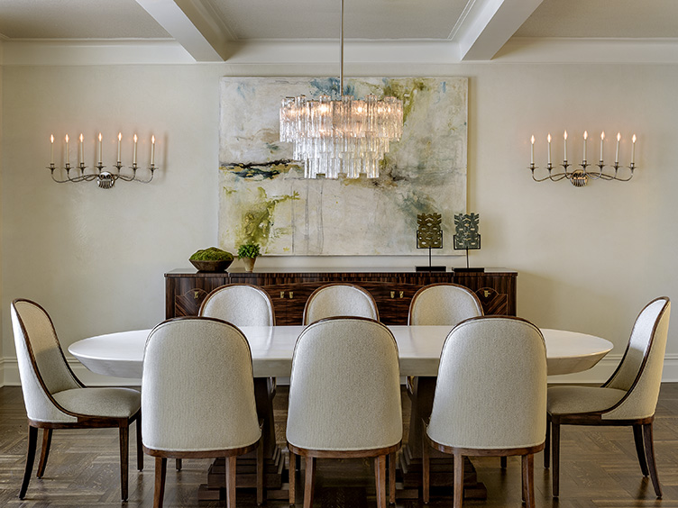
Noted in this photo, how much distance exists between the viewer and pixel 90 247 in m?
5.04

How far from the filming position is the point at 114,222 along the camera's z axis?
5023mm

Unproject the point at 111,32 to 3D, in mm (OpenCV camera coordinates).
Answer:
(-1710, -1662, 4777)

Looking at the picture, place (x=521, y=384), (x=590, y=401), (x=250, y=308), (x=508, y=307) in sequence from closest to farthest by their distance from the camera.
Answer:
1. (x=521, y=384)
2. (x=590, y=401)
3. (x=250, y=308)
4. (x=508, y=307)

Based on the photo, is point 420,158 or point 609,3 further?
point 420,158

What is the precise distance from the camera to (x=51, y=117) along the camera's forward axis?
501 cm

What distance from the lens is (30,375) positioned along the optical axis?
2785 millimetres

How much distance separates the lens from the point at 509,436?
2.50 m

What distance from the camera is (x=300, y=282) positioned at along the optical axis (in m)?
4.63

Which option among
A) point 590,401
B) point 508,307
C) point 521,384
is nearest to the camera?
point 521,384

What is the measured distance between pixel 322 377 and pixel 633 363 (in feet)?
5.17

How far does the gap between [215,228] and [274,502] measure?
2.60 m

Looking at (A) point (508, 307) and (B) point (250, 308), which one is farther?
(A) point (508, 307)

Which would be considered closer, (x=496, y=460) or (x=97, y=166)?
(x=496, y=460)

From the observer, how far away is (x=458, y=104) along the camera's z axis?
16.4 ft

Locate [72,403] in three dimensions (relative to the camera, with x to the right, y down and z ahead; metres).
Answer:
(-1.21, 0.67, 2.88)

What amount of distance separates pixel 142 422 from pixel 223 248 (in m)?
2.60

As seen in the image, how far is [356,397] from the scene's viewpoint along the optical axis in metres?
2.44

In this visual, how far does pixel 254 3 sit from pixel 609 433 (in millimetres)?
3502

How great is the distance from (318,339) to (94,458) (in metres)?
1.77

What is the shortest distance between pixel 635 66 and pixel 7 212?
5100 millimetres

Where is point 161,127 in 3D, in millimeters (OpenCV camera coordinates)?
(-1400, -1001, 5027)

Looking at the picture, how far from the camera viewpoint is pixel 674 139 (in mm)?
5047
